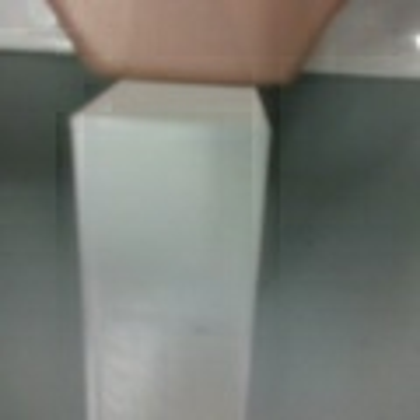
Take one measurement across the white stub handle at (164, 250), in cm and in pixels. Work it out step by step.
True size ≈ 1.8 cm
Edge pixels: (82, 250), (257, 250)
Size in the image = 257 - 82 = 175 px
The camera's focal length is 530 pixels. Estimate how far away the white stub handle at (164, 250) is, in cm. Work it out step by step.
Depth = focal length × true size / size in the image = 530 × 1.8 / 175 = 5.5 cm
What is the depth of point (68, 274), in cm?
14.5
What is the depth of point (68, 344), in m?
0.153
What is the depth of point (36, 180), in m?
0.136
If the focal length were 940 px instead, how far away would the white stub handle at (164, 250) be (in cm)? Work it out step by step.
Depth = focal length × true size / size in the image = 940 × 1.8 / 175 = 9.7 cm
